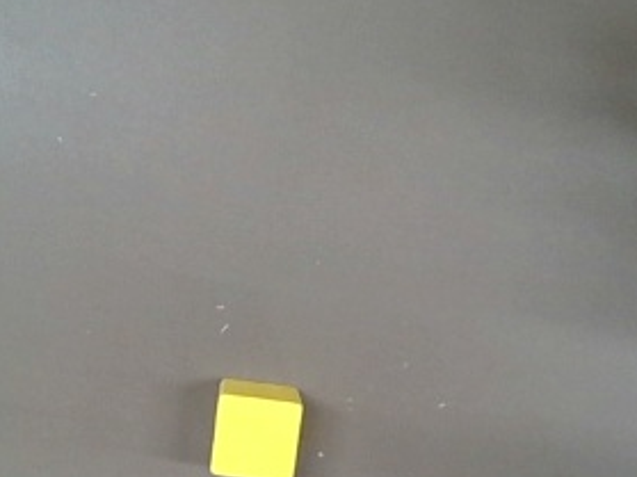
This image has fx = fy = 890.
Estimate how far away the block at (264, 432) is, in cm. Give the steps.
True span ≈ 5.3 cm
Endpoints: (214, 427), (303, 437)
Span in the image = √((303 - 214)² + (437 - 427)²) = 90 px
Distance from the camera = focal length × true span / span in the image = 890 × 5.3 / 90 = 52.4 cm
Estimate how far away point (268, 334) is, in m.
0.566
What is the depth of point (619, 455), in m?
0.573
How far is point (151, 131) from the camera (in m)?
0.549
